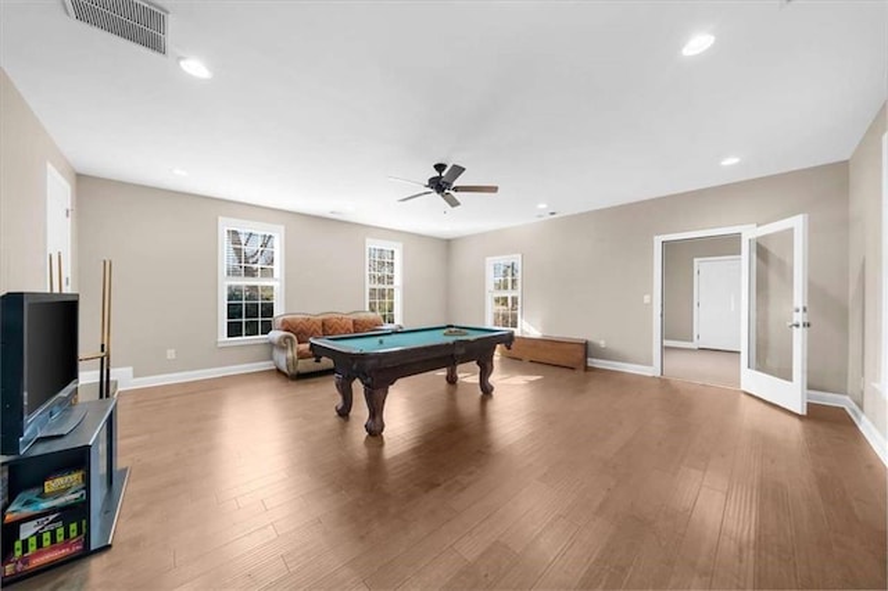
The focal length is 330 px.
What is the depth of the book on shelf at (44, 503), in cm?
149.5
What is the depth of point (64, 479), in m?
1.548
